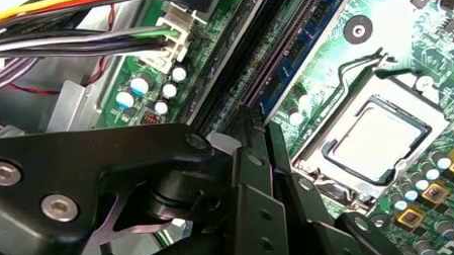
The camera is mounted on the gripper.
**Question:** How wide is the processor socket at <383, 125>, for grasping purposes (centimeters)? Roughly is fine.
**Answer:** 6 cm

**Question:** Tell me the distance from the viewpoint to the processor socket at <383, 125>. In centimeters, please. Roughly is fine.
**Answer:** 18 cm

